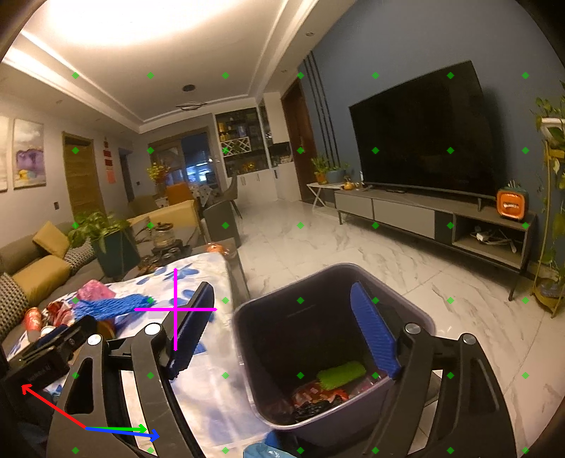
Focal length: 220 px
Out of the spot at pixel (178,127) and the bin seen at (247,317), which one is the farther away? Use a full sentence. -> As for the spot at pixel (178,127) and the bin seen at (247,317), the farther away is the spot at pixel (178,127).
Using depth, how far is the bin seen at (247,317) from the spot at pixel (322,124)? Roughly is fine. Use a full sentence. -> The distance separating the bin seen at (247,317) and the spot at pixel (322,124) is roughly 3.1 m.
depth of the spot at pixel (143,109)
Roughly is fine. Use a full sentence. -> The camera depth at the spot at pixel (143,109) is 3.2 m.
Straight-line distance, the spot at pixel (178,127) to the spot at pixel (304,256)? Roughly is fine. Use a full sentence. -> The vector from the spot at pixel (178,127) to the spot at pixel (304,256) has a length of 4.5 m.
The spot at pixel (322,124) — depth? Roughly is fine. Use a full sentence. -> As far as I can tell, the spot at pixel (322,124) is 2.9 m from the camera.
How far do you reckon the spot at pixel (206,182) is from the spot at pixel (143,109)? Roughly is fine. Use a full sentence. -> The spot at pixel (206,182) and the spot at pixel (143,109) are 2.3 m apart.
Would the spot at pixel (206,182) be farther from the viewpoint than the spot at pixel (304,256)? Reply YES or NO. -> YES
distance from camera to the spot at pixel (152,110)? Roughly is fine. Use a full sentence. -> The camera sees the spot at pixel (152,110) at a depth of 3.5 m.
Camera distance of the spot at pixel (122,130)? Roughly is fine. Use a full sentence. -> From the viewpoint of this photo, the spot at pixel (122,130) is 3.3 m away.
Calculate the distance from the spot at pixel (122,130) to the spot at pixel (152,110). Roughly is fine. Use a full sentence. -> The spot at pixel (152,110) lies at a distance from the spot at pixel (122,130) of about 0.8 m.
